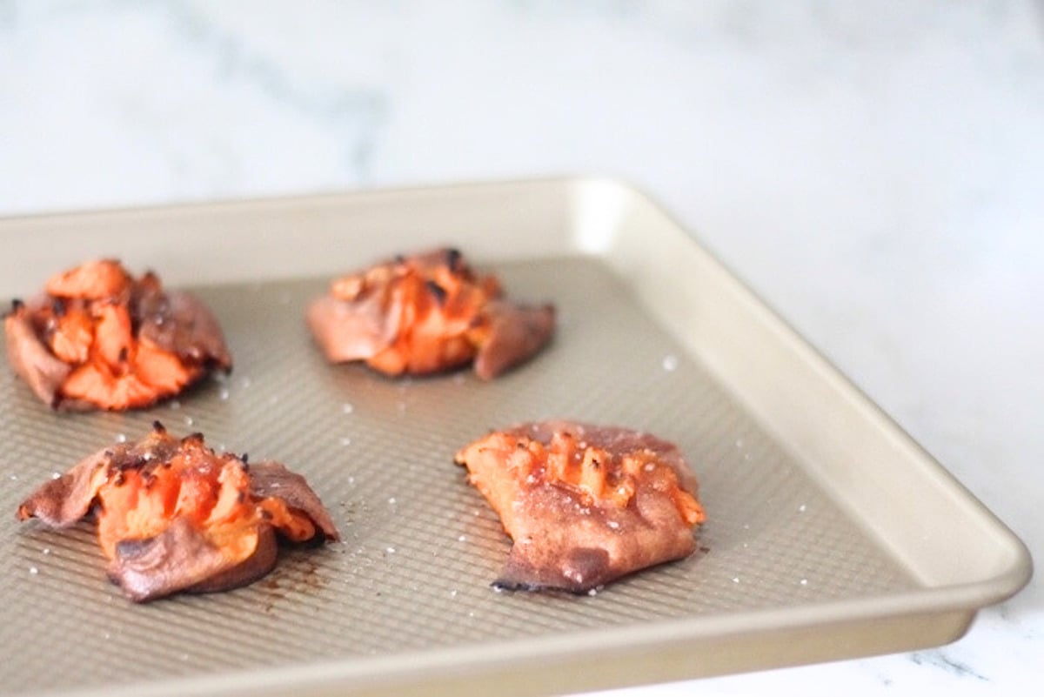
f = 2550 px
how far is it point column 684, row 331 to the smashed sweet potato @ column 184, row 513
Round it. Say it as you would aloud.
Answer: nine inches
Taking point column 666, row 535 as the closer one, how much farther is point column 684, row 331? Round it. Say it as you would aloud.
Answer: six inches
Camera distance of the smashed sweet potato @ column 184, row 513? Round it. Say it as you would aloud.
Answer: twenty-nine inches
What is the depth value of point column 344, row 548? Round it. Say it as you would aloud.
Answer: thirty inches
